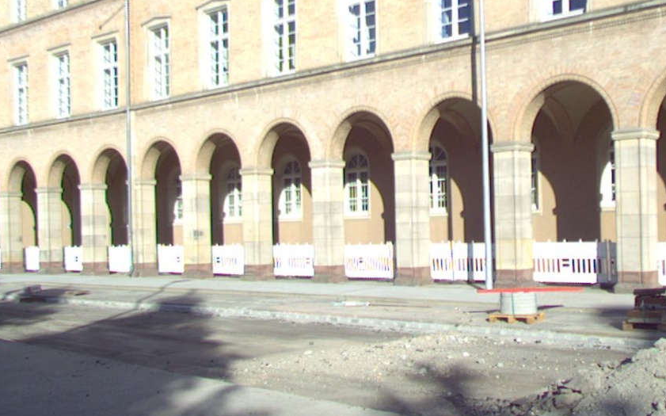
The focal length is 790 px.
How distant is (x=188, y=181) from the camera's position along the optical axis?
26692 millimetres

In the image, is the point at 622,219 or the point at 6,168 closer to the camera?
the point at 622,219

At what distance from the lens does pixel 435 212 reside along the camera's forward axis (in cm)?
2358

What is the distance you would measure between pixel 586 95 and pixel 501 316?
8634 mm

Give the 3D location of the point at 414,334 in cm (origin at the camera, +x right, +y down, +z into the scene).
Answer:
(141, 212, 1343)

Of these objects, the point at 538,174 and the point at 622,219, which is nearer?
the point at 622,219

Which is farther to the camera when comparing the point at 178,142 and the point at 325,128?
the point at 178,142

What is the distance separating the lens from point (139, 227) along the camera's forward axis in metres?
28.7

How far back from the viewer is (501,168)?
60.4 feet

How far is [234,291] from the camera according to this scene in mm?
21647

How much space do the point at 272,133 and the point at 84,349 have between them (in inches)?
495

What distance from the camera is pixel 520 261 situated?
18.1 m

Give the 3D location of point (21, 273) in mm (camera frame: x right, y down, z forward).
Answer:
(-13287, 2760, 34912)

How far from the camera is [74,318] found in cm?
1862

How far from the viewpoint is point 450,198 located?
76.2 feet

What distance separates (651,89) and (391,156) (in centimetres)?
697

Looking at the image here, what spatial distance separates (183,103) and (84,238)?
24.4 ft

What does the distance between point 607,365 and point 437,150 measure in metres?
14.8

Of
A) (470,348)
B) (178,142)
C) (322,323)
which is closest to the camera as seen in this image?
(470,348)

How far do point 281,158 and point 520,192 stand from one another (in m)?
11.9

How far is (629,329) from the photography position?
470 inches

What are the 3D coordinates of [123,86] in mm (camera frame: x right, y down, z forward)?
(-7475, -4243, 29229)

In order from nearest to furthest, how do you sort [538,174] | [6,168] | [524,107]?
[524,107] → [538,174] → [6,168]
